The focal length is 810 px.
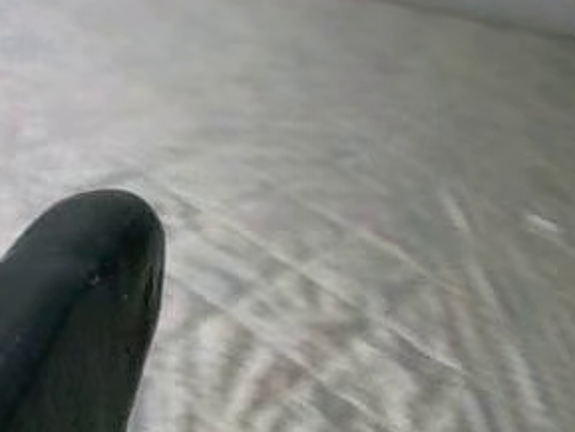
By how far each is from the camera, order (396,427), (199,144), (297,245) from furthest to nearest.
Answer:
(199,144) → (297,245) → (396,427)

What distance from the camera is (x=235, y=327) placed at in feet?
2.174

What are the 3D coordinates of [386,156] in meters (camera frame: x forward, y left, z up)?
(0.948, -0.119, 0.070)

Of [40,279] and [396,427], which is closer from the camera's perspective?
[40,279]

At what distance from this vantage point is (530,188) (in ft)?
3.161

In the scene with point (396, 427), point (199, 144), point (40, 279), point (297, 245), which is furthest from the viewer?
point (199, 144)

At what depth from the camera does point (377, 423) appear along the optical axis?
2.004 feet

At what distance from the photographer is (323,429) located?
0.595 meters

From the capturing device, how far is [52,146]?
0.817 metres

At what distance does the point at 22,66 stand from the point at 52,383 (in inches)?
36.05

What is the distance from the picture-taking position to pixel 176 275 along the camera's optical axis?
701mm

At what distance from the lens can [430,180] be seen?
0.922 meters

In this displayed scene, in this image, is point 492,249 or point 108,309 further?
point 492,249

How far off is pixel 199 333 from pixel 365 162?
0.350 metres

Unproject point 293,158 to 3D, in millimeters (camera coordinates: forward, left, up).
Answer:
(898, -9, 64)

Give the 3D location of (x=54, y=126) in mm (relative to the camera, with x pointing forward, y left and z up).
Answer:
(846, 232, 91)

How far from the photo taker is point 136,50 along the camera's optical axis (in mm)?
1024

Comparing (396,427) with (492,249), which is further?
(492,249)

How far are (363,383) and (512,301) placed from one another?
20.9cm

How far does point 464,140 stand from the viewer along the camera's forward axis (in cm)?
103.0

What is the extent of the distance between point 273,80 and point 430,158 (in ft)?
0.746

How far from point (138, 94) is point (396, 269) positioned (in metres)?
0.367

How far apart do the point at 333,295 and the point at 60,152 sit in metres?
0.304
